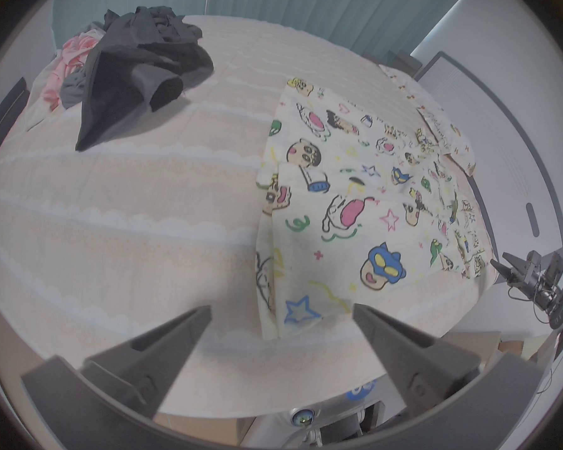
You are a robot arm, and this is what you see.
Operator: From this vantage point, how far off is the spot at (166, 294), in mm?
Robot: Approximately 95 mm.
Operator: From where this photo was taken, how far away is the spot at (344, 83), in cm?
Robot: It's 32.2 cm away.
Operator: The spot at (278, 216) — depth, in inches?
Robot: It's about 5.0 in away.
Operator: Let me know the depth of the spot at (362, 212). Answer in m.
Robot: I'd say 0.150 m.
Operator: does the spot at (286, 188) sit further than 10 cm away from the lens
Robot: yes
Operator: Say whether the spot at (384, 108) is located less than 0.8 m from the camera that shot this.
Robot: yes
